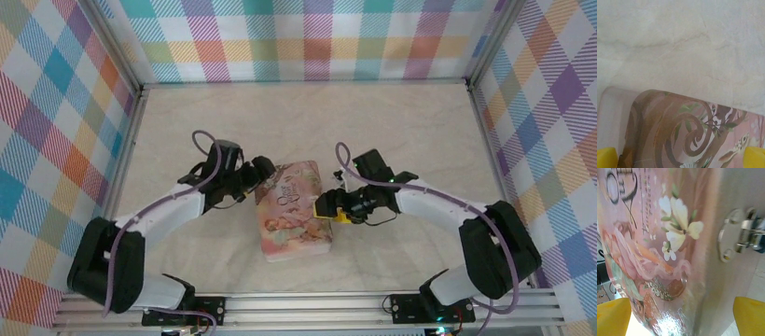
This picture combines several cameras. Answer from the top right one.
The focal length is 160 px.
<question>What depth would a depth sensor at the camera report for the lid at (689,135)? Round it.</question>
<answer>Roughly 10 cm.</answer>
